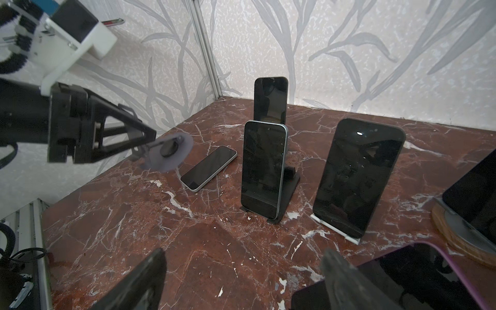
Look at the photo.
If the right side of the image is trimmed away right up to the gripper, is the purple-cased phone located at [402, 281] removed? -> yes
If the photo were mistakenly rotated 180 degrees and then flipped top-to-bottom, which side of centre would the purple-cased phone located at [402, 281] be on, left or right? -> left
